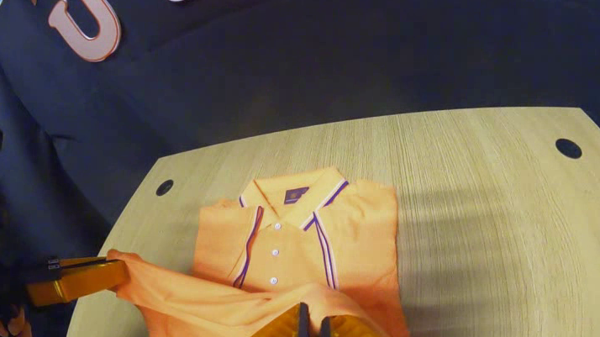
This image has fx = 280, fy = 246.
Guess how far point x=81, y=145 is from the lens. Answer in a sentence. The estimated depth of point x=81, y=145 from the camera is 0.581 m.
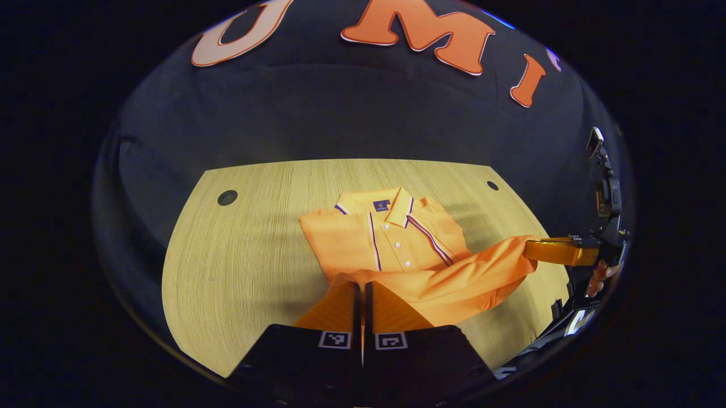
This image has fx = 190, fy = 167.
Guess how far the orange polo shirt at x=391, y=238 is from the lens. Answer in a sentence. The estimated depth of the orange polo shirt at x=391, y=238 from the camera is 0.351 m.
